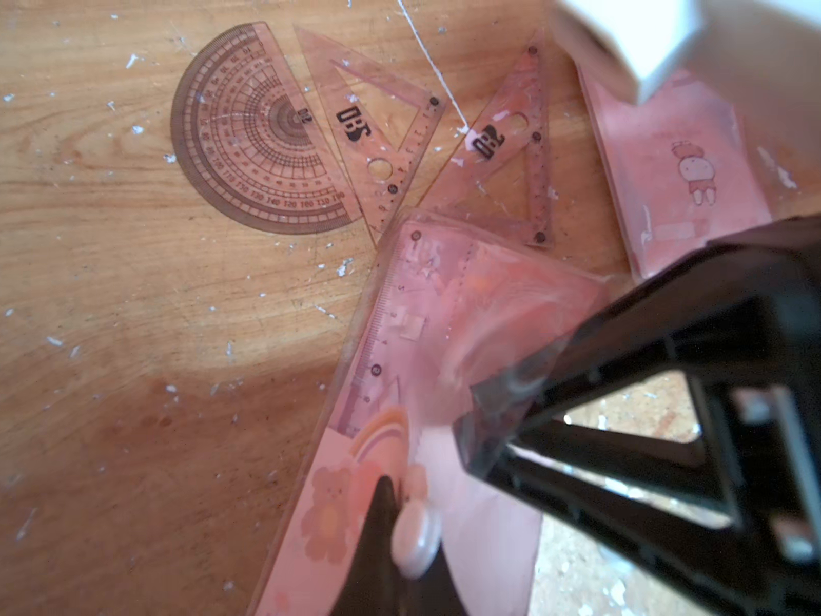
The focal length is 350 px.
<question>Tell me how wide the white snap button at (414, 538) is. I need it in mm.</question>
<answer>roughly 10 mm</answer>
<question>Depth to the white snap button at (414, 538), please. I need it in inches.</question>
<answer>Close to 2.8 in.</answer>
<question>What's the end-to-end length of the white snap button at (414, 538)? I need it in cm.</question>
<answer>I'd put the white snap button at (414, 538) at 1.7 cm.</answer>
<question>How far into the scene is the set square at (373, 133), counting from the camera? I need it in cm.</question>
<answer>About 15.4 cm from the camera.</answer>
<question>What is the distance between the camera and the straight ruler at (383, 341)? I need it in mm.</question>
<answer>I'd say 133 mm.</answer>
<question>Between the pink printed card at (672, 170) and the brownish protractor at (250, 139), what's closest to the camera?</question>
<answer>The brownish protractor is closer to the camera.</answer>
